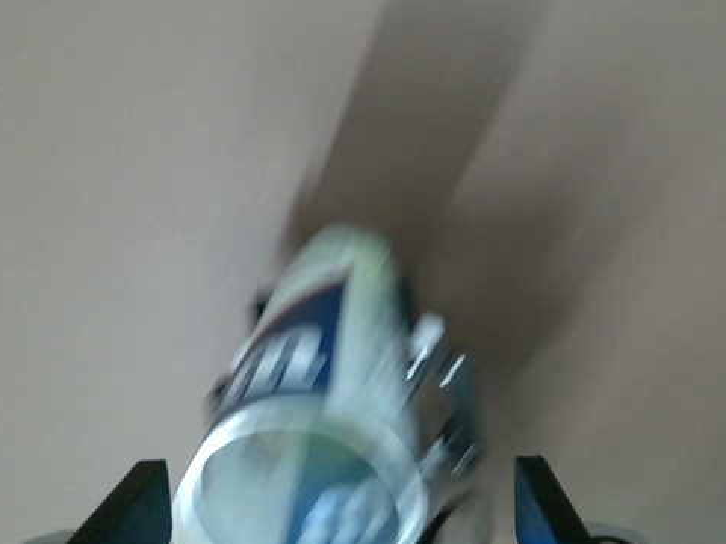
Give the 3D distance separating the spot at pixel (481, 145) and the spot at pixel (716, 404). Measure in cm. Answer: 27.1 centimeters
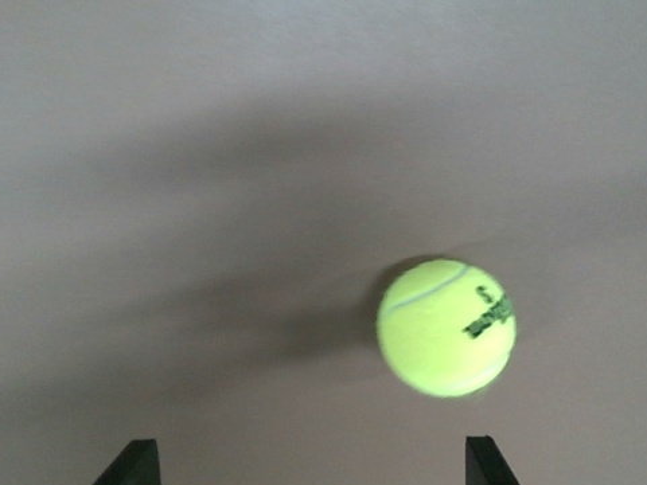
Give the 3D distance separating the spot at pixel (394, 282) and the spot at pixel (19, 186). Measure in cm. Answer: 20.5 centimeters
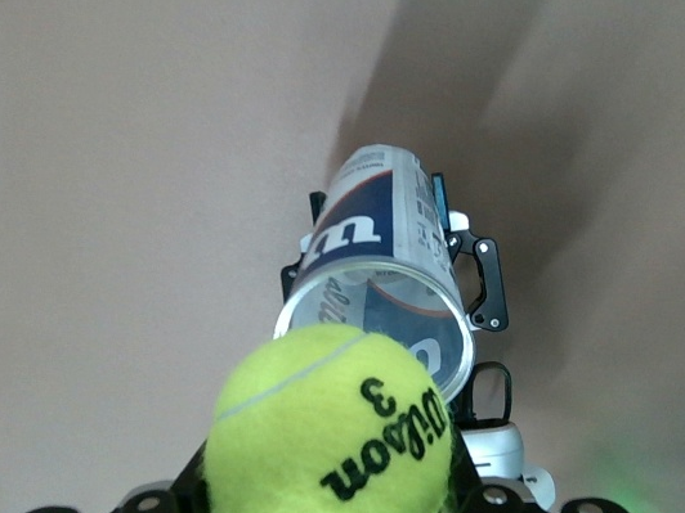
Give the 3D distance separating the ball located at (330, 464) and the spot at pixel (437, 95). Measure in cm. Answer: 28.0 centimeters
